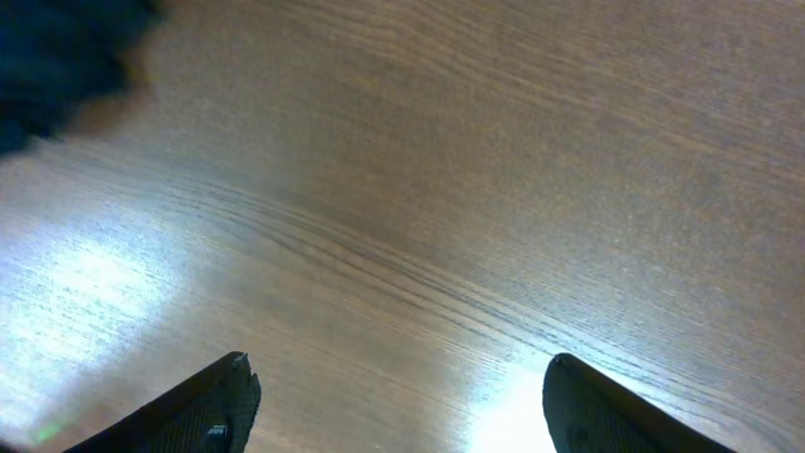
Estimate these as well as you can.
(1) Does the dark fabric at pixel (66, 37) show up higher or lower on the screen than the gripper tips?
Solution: Higher.
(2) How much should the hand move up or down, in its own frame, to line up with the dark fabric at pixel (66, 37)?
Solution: Up 74 mm.
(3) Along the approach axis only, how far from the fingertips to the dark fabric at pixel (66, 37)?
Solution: About 278 mm.
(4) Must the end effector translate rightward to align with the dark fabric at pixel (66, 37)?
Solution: Nope
